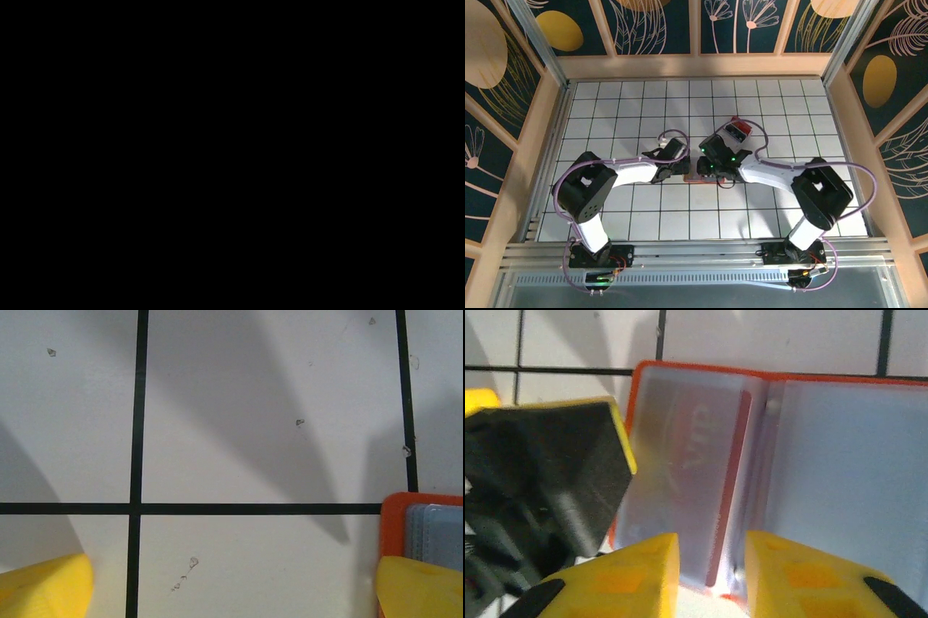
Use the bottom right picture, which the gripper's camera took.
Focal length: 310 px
1. Q: fingertip offset to the open orange-red card holder located at x=843, y=479 in gripper frame? Round it.
5 cm right, 1 cm up, 3 cm forward.
2. Which direction and how far sideways to align the fingertips with the red-striped card located at x=689, y=464? Round it.
1 cm left.
3. Would the hand remain short of the red-striped card located at x=689, y=464 following a 7.8 cm forward move along its axis? True or false?
False.
